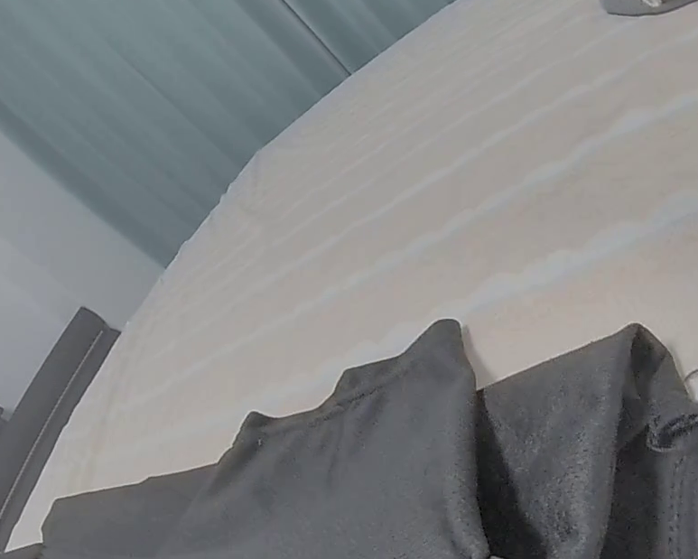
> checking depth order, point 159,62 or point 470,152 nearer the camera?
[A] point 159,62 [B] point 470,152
B
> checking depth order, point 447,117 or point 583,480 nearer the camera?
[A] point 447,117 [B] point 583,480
B
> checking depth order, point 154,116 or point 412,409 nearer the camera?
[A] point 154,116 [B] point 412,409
B
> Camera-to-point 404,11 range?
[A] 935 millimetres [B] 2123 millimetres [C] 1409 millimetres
C
